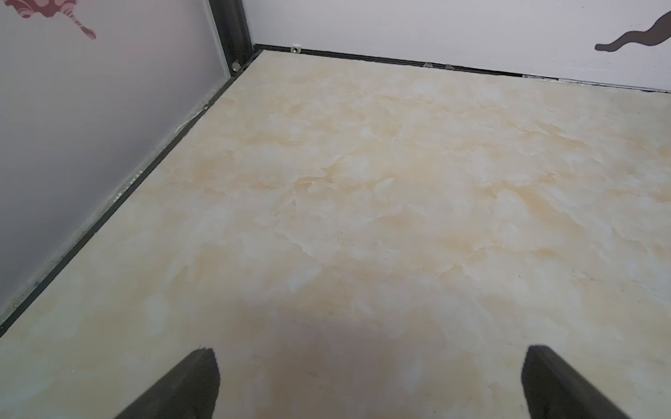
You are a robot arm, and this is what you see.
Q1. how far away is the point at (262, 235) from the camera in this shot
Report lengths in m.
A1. 0.240

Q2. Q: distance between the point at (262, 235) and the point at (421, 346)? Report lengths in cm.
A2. 12.6

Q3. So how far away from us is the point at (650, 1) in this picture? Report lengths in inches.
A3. 12.1

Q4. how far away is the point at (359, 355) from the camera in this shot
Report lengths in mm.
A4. 185

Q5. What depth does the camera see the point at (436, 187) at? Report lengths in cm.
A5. 25.8

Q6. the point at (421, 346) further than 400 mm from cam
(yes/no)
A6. No

